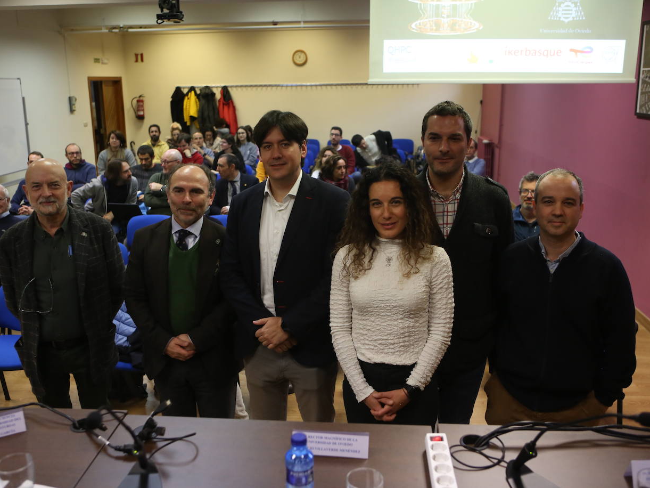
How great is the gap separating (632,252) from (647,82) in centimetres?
135

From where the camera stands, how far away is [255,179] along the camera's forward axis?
5715mm

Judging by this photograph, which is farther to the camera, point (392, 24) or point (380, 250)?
point (392, 24)

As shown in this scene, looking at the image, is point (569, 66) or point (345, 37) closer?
point (569, 66)

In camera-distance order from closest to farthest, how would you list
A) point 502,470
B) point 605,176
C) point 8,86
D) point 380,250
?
point 502,470 → point 380,250 → point 605,176 → point 8,86

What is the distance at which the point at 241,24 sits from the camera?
31.2 feet

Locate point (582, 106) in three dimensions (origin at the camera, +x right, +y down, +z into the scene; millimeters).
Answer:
(2616, -1400, 5845)

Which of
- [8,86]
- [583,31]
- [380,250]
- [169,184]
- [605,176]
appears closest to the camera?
[380,250]

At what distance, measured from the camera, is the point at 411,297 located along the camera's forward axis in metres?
1.78

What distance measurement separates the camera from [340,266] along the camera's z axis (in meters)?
1.86

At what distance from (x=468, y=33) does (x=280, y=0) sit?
482cm

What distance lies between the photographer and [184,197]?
218 cm

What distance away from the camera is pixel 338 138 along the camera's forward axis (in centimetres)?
900

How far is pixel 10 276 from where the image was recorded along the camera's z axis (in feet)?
7.87

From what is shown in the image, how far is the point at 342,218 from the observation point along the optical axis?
212cm

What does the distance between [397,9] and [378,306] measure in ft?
10.2

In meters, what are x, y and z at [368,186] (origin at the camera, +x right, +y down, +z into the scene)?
(0.14, -0.19, 1.89)

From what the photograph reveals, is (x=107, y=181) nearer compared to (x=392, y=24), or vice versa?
(x=392, y=24)

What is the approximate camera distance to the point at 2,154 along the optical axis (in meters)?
7.12

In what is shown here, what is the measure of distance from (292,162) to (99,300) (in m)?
1.02

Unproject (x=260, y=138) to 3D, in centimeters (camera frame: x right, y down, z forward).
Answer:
(-23, -38, 207)

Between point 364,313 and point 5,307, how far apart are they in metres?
2.53

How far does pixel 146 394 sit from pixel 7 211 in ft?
7.40
